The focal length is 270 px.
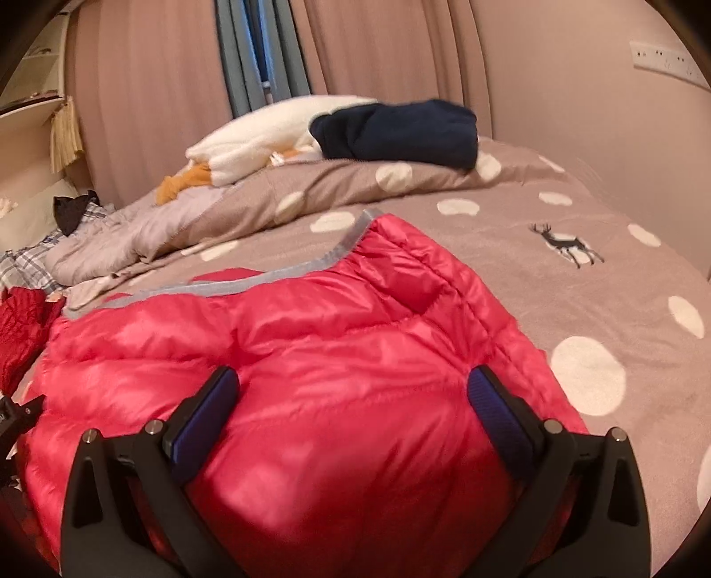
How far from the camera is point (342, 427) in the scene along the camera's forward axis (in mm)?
101

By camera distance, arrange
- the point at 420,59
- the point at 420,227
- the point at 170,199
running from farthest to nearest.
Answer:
the point at 420,59, the point at 170,199, the point at 420,227

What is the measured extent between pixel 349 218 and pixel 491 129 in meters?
1.248

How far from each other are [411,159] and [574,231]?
0.993 ft

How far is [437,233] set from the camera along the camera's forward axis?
1.083ft

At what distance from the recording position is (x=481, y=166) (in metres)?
0.438

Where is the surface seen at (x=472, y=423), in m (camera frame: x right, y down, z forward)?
(0.051, 0.058, 0.102)

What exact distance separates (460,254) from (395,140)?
0.926ft

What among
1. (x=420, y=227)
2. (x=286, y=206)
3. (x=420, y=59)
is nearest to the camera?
(x=420, y=227)

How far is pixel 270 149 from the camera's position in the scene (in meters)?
0.561

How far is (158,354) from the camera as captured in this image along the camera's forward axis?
0.119 m

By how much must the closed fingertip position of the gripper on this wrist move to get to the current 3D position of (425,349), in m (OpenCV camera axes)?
(0.034, -0.006, 0.006)

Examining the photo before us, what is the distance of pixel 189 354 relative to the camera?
0.413 ft

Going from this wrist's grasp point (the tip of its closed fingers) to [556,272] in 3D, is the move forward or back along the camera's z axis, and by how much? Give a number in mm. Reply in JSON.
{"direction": "forward", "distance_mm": 96}

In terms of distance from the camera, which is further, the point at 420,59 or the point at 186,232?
the point at 420,59

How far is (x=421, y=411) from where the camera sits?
0.355ft

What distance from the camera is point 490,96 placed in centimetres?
102.0

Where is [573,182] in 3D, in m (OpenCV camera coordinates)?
(0.469, -0.233, 0.419)

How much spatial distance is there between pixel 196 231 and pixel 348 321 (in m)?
0.413

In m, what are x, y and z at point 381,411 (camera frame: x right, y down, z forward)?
(0.011, 0.052, 0.108)

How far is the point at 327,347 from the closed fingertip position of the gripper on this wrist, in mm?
19

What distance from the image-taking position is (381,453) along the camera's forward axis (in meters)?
0.093

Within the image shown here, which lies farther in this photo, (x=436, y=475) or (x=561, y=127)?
(x=561, y=127)

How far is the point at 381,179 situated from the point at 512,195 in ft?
0.763

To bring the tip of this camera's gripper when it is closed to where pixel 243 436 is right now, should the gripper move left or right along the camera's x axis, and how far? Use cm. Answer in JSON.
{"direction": "left", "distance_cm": 4.8}

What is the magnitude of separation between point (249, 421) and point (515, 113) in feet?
4.703
